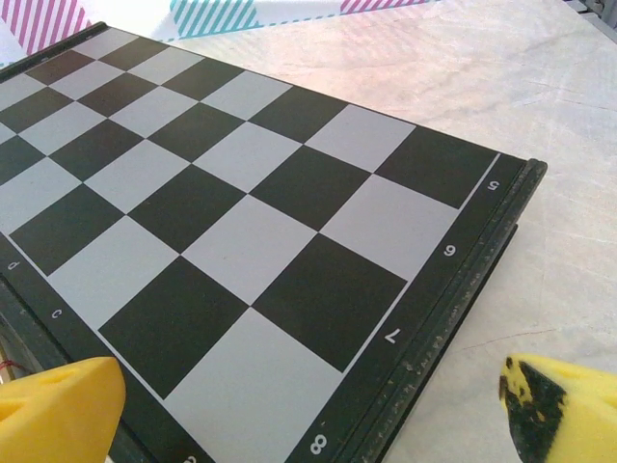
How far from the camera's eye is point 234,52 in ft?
1.143

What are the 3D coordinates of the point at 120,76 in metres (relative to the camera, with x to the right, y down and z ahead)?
(-0.124, -0.106, 0.254)

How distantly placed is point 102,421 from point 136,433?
3.0 cm

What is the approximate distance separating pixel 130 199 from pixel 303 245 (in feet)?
0.288

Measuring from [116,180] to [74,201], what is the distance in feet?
0.069

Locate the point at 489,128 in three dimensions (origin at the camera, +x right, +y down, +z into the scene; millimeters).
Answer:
(117, -66, 238)

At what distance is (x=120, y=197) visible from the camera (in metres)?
0.177

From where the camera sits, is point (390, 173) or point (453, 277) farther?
point (390, 173)

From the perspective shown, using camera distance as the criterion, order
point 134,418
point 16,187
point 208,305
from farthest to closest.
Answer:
1. point 16,187
2. point 208,305
3. point 134,418

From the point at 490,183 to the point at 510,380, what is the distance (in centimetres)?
9.0

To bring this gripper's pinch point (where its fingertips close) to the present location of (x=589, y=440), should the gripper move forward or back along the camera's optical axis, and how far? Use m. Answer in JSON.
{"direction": "back", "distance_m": 0.027}

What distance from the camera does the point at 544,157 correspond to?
8.57 inches

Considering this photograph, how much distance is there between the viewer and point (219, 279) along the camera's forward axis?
5.58 inches

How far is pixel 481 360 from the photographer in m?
0.152

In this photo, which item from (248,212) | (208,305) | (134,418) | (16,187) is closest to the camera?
(134,418)

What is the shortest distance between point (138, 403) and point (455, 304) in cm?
10.6

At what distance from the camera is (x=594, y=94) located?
0.248 metres

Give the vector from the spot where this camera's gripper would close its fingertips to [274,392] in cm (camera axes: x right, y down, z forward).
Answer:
(-1.0, 1.3, 2.1)

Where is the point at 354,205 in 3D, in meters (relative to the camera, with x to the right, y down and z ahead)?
(0.021, -0.011, 0.156)

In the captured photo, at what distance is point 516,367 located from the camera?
8.7cm

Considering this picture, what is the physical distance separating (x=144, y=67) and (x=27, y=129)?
8.4 centimetres

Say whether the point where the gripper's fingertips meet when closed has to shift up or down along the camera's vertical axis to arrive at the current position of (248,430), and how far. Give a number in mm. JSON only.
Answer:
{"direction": "down", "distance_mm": 22}

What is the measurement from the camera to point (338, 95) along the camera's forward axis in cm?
28.2

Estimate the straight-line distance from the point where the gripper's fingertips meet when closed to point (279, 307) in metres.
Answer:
0.041

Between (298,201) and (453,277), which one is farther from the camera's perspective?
(298,201)

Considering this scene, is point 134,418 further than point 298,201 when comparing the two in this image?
No

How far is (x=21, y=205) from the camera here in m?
0.183
